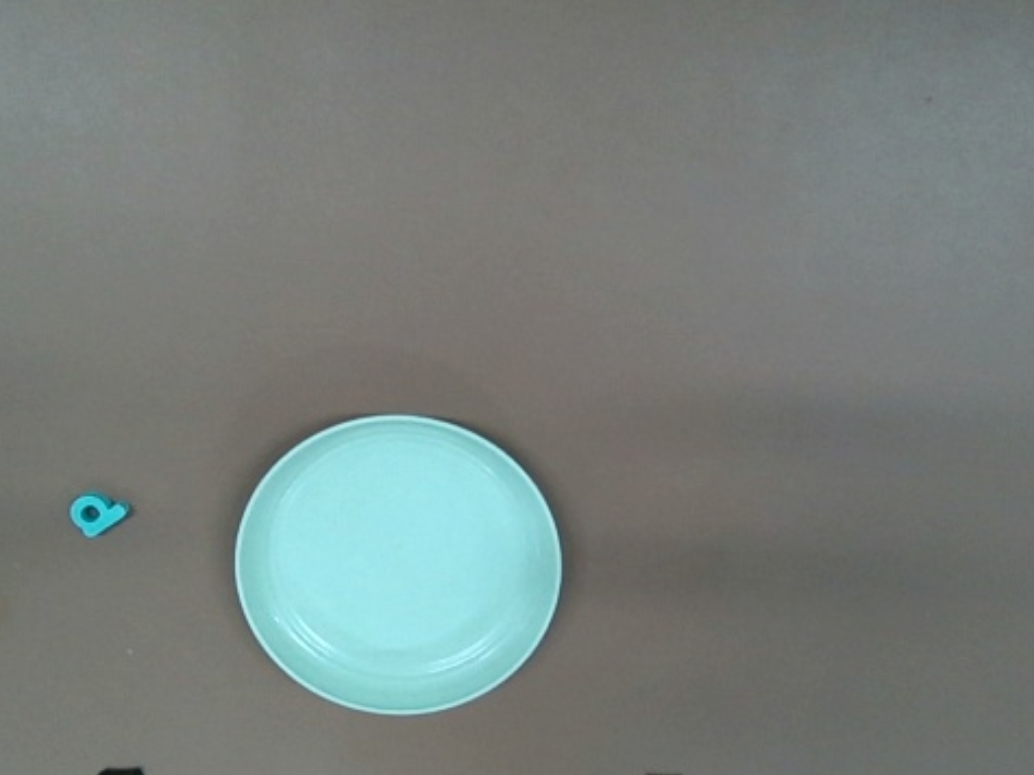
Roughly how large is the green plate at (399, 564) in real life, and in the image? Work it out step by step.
Actual span ≈ 19.8 cm
Edge pixels: (236, 564), (562, 564)
Span in the image = 562 - 236 = 326 px
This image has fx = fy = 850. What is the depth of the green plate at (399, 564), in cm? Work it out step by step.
Depth = focal length * actual span / span in the image = 850 * 19.8 / 326 = 51.6 cm
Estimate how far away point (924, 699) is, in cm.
56.8
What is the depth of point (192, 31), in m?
0.443
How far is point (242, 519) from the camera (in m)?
0.528
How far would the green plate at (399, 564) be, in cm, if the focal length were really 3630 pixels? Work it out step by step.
Depth = focal length * actual span / span in the image = 3630 * 19.8 / 326 = 220.5 cm
